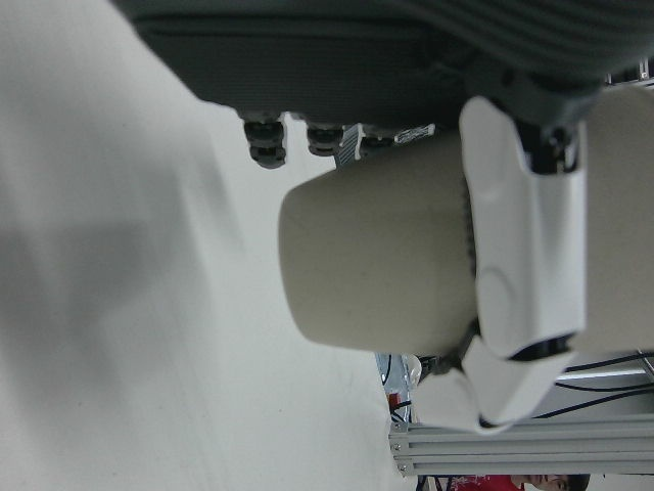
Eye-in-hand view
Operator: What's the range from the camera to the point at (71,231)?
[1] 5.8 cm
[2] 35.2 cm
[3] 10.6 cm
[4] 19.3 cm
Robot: 4
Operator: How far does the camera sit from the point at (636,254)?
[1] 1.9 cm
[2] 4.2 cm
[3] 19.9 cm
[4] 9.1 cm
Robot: 4
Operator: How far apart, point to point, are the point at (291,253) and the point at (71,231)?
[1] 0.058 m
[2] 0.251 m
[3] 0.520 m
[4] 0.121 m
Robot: 4
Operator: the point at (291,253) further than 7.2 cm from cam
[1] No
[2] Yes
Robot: 2
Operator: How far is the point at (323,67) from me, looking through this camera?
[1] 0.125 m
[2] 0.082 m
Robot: 2
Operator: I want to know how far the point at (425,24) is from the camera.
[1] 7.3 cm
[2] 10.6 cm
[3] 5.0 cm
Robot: 1
